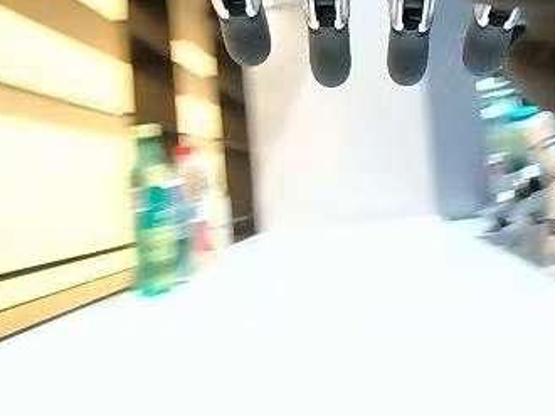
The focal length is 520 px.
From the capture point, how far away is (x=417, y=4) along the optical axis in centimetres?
15.9

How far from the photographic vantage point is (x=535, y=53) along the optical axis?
0.060 metres

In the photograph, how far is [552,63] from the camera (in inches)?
2.27

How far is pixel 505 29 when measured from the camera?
156 mm

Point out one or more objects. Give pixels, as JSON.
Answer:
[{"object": "green bottle", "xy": [153, 231]}]
